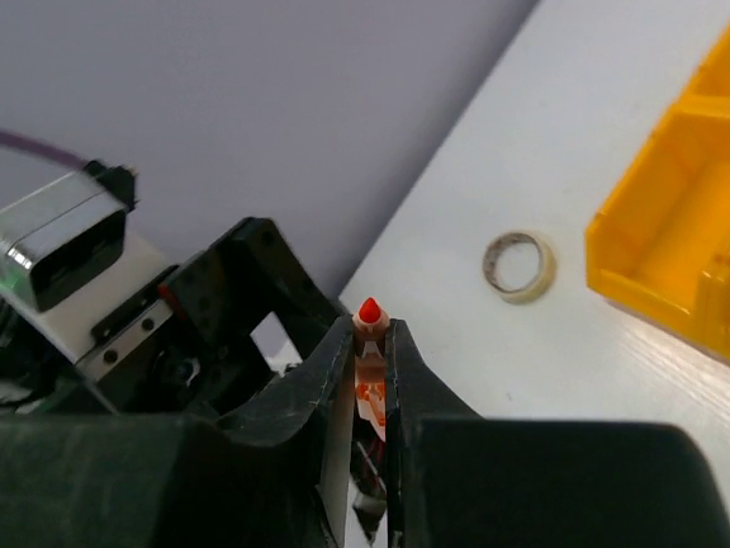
So which is further, the point at (x=520, y=387) or the point at (x=717, y=384)? the point at (x=520, y=387)
Is the distance from the camera to the point at (x=336, y=263) greater than the distance to the point at (x=98, y=39)? (yes/no) yes
Distance of the point at (x=529, y=185) from the lens? 62.8 cm
Compute the norm of the vector from the point at (x=136, y=263) to the point at (x=336, y=263). 65.8 cm
Quick check: how far is the point at (x=98, y=39) from the point at (x=717, y=384)? 75.0 cm
Check: the point at (x=166, y=223) nearer than 32 cm to camera? (yes/no) no
